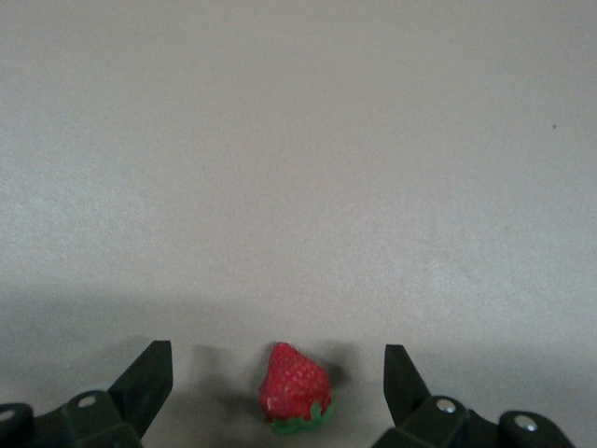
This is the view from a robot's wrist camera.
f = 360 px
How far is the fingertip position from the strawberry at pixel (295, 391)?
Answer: 20 millimetres
